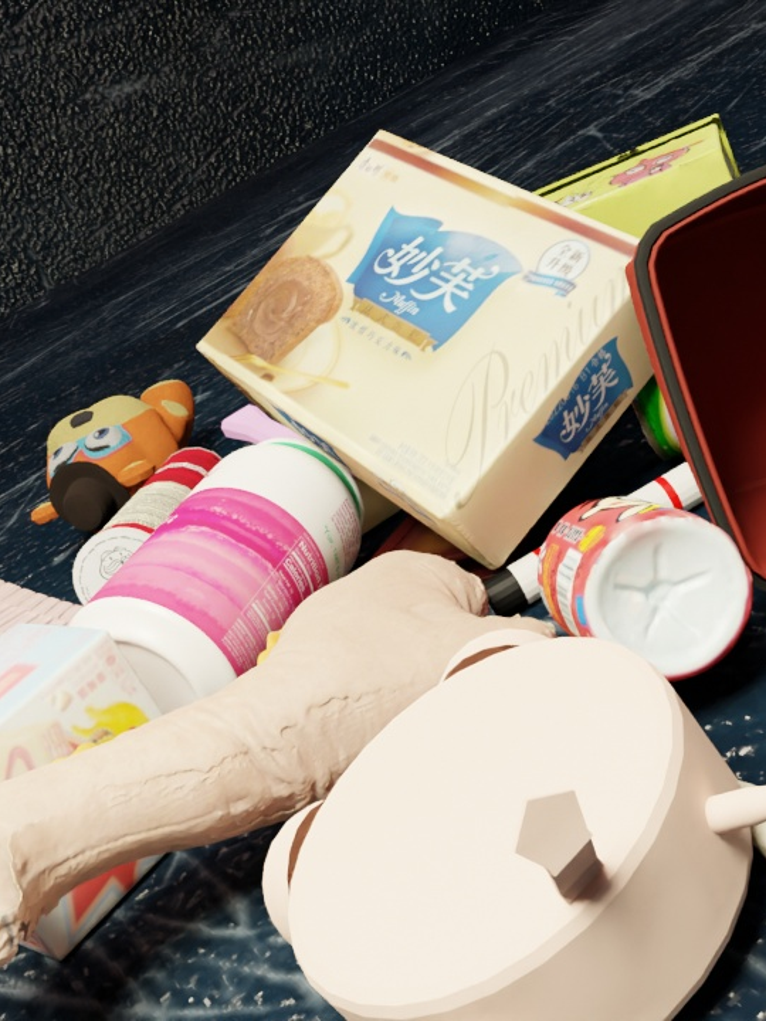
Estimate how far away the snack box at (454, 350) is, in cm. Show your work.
Opposite edges: (307, 214), (604, 437)
True span across the line of sight ≈ 17.9 cm
Span in the image = sqrt((604 - 307)^2 + (437 - 214)^2) = 371 px
Focal length ≈ 1300 px
Depth = focal length * true span / span in the image = 1300 * 17.9 / 371 = 62.7 cm
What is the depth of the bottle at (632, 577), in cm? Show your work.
Opposite edges: (548, 535), (744, 626)
True span across the line of sight ≈ 8.3 cm
Span in the image = sqrt((744 - 548)^2 + (626 - 535)^2) = 216 px
Depth = focal length * true span / span in the image = 1300 * 8.3 / 216 = 50.0 cm
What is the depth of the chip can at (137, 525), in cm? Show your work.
Opposite edges: (205, 448), (73, 589)
True span across the line of sight ≈ 11.4 cm
Span in the image = sqrt((205 - 73)^2 + (589 - 448)^2) = 193 px
Depth = focal length * true span / span in the image = 1300 * 11.4 / 193 = 76.8 cm
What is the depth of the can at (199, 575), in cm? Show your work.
Opposite edges: (132, 668), (338, 464)
True span across the line of sight ≈ 14.1 cm
Span in the image = sqrt((338 - 132)^2 + (668 - 464)^2) = 290 px
Depth = focal length * true span / span in the image = 1300 * 14.1 / 290 = 63.2 cm
